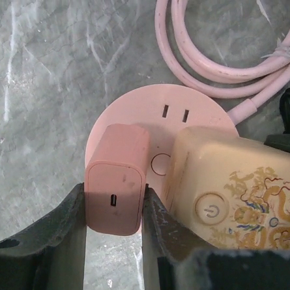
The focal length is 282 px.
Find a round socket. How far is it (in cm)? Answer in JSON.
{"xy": [173, 105], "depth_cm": 17.8}
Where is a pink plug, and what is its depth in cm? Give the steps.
Location: (116, 172)
Endpoints: (84, 176), (144, 182)
Apparent span = √((144 − 84)² + (182 − 176)²) = 60 px
Actual span ≈ 2.7 cm
Distance from the camera = focal length × actual span ÷ apparent span = 282 × 2.7 ÷ 60 = 12.7 cm
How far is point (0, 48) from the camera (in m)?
0.202
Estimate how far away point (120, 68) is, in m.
0.197
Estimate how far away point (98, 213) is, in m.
0.132
